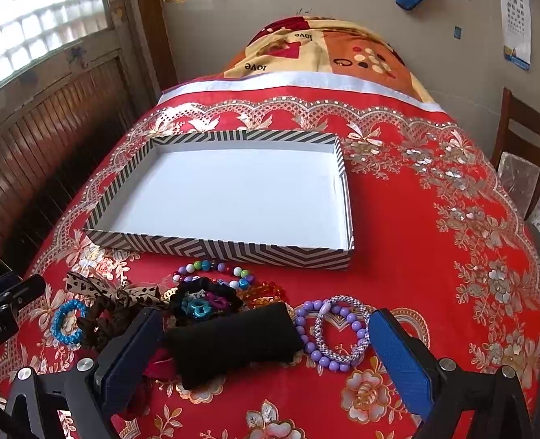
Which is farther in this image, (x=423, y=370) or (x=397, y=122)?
(x=397, y=122)

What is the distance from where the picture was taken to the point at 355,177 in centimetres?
35.6

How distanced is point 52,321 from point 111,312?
0.117m

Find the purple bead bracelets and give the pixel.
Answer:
(333, 332)

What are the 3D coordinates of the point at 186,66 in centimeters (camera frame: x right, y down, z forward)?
(-30.8, -58.9, 79.0)

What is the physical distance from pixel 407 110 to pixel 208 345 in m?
0.565

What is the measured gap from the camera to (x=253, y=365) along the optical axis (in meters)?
0.190

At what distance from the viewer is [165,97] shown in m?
0.561

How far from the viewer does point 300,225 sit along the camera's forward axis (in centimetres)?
29.2

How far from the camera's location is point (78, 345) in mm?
195

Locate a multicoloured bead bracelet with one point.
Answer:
[215, 271]

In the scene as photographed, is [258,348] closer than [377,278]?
Yes

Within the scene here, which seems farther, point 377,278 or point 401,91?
point 401,91

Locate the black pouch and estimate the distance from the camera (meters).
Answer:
[233,342], 0.178 meters

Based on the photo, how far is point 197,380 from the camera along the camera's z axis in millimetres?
170

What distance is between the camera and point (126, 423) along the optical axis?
0.474 ft

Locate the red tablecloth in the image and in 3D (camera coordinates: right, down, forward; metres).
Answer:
(402,236), at (0.162, 0.018, 0.276)

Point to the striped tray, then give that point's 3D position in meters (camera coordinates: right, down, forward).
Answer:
[219,251], at (-0.051, 0.031, 0.247)

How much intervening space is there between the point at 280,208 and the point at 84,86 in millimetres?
618

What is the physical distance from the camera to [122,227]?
0.309 m

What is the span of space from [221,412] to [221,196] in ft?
0.852

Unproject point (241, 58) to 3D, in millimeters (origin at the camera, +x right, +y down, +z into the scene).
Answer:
(-78, -474, 626)
